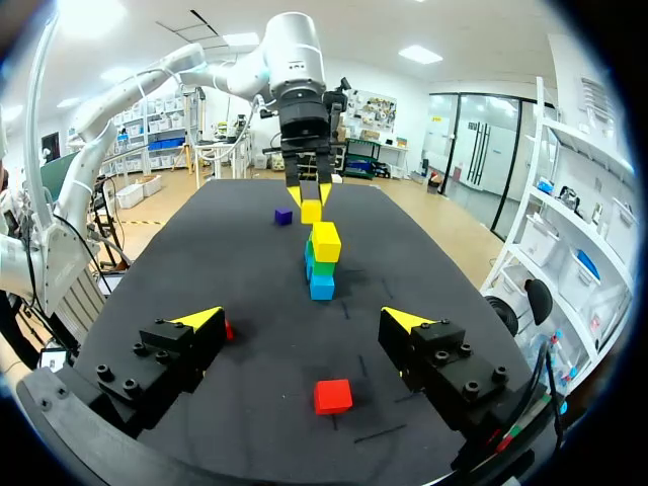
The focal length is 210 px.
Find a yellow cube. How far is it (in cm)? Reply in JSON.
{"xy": [327, 245], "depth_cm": 27.2}
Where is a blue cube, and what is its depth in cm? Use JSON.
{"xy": [322, 286], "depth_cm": 28.9}
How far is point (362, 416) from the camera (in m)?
0.15
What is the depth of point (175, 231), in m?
0.42
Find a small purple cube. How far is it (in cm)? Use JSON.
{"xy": [281, 215], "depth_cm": 47.6}
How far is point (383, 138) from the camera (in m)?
4.10
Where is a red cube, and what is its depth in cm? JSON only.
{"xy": [334, 399], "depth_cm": 15.0}
